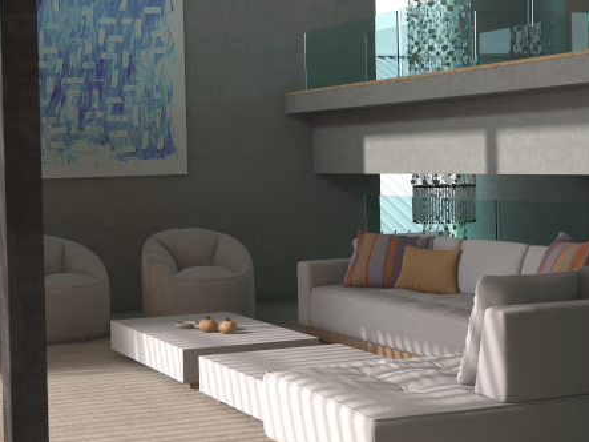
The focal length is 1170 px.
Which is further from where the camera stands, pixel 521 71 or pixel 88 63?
pixel 88 63

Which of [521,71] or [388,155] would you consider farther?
[388,155]

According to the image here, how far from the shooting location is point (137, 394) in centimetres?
688

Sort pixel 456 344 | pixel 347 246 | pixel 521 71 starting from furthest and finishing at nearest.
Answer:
1. pixel 347 246
2. pixel 521 71
3. pixel 456 344

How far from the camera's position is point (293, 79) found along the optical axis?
11192mm

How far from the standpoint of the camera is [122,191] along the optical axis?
10486mm

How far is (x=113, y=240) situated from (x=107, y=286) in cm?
138

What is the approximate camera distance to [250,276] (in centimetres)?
951

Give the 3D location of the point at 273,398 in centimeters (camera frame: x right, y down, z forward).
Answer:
(-10, 79, 530)

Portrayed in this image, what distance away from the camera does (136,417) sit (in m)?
6.28

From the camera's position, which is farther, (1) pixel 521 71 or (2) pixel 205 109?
(2) pixel 205 109

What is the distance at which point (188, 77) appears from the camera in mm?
10720

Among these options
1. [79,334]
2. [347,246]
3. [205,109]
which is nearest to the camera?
[79,334]

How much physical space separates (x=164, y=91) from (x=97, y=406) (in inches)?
181

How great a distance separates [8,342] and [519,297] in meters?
2.22

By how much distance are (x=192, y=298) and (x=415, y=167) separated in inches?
83.8

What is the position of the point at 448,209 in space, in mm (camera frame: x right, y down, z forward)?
(1298, -102, 10238)

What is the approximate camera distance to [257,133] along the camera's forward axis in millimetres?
11050

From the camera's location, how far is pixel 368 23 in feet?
33.1

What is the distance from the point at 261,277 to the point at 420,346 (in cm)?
381

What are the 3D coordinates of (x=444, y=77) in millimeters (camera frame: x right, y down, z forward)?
(1088, -1050, 8745)

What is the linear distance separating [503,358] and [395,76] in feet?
17.2

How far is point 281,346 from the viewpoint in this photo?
7236 millimetres
